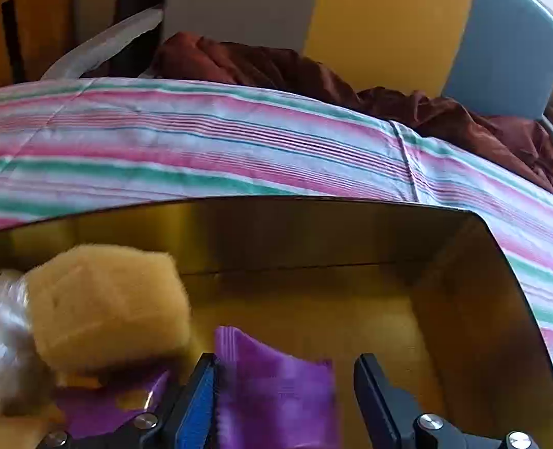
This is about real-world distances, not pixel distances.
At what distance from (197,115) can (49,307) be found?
0.22m

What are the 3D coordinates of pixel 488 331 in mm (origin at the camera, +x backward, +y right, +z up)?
(-134, 114, -53)

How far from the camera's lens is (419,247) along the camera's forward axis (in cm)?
16.6

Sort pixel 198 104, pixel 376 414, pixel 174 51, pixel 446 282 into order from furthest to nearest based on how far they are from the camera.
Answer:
pixel 174 51 → pixel 198 104 → pixel 446 282 → pixel 376 414

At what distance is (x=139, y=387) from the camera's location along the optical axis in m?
0.10

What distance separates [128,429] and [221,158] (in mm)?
191

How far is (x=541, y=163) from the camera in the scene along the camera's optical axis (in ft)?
1.52

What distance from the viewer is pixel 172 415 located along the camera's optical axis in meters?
0.07

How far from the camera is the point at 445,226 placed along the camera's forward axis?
0.15m

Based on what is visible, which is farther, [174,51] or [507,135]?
[507,135]

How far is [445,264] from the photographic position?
6.64 inches

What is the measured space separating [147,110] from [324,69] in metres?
0.24

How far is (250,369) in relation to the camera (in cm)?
10.5

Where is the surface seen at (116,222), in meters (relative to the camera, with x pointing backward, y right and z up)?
(-0.124, -0.069, 0.003)

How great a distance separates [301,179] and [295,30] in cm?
64.4

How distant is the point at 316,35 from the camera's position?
2.237ft

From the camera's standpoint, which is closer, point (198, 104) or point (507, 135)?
point (198, 104)
